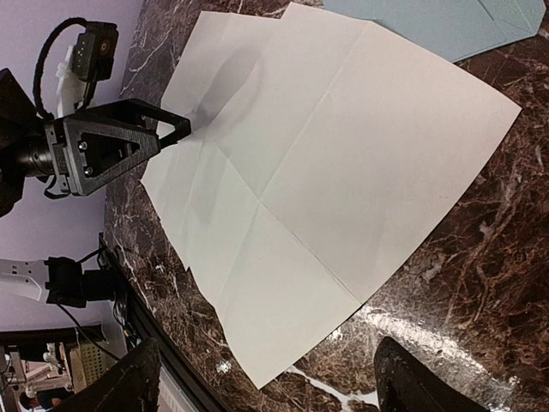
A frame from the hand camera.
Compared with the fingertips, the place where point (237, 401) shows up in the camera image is lower.
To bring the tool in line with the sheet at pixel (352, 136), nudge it right.
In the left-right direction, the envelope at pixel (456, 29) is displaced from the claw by 95 mm to the right.
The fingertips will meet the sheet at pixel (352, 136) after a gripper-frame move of 48 mm to the right, 54 mm up and 98 mm forward.
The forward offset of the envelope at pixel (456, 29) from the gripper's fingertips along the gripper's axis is 73 mm.
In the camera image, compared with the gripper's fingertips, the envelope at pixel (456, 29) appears higher.
